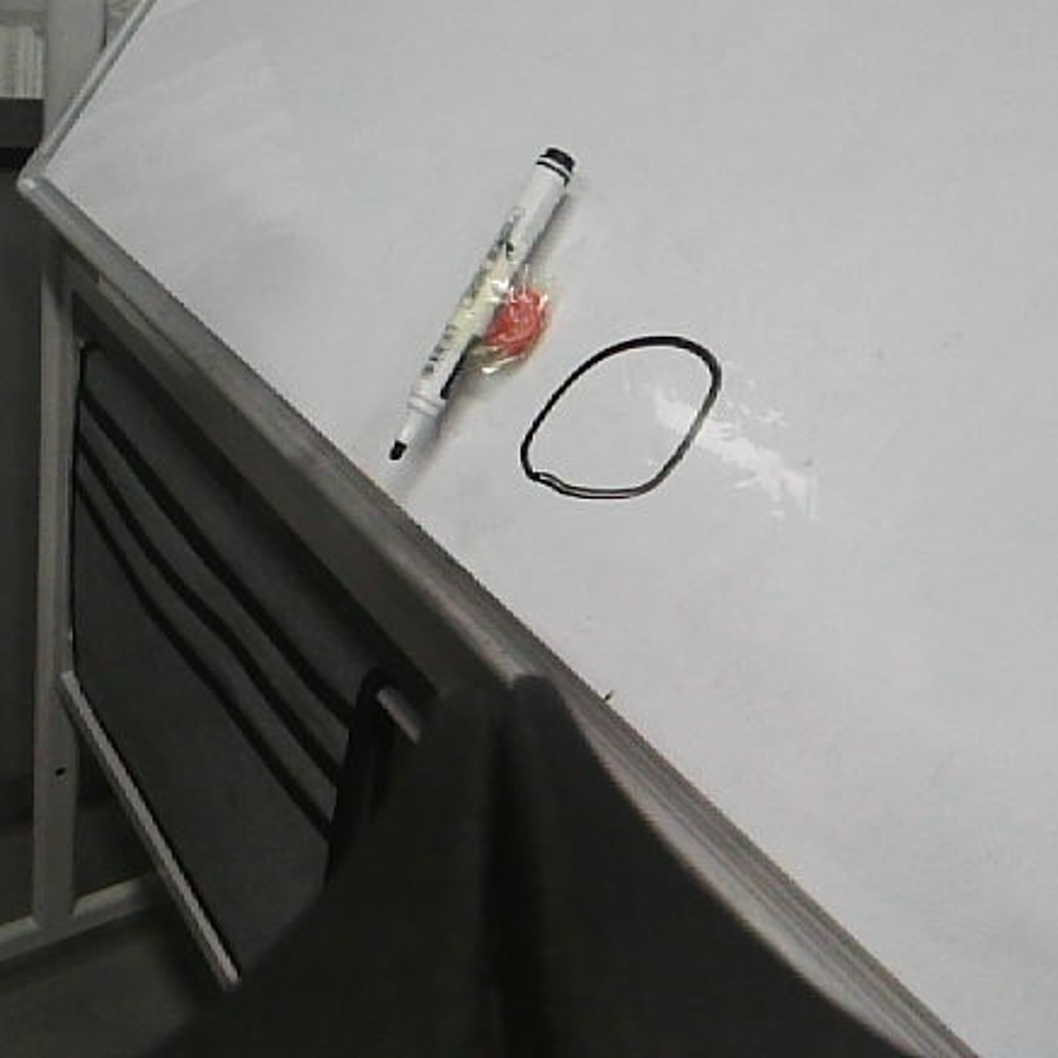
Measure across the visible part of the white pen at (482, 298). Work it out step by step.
Actual size ≈ 13.7 cm
Endpoints: (394, 458), (564, 153)
Size in pixels = √((564 − 394)² + (458 − 153)²) = 349 px
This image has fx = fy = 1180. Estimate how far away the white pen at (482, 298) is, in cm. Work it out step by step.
Depth = focal length × actual size / size in pixels = 1180 × 13.7 / 349 = 46.3 cm
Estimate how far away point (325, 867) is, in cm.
62.6
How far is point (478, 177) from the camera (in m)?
0.517
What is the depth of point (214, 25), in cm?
69.8
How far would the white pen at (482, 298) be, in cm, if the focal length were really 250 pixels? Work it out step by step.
Depth = focal length × actual size / size in pixels = 250 × 13.7 / 349 = 9.8 cm
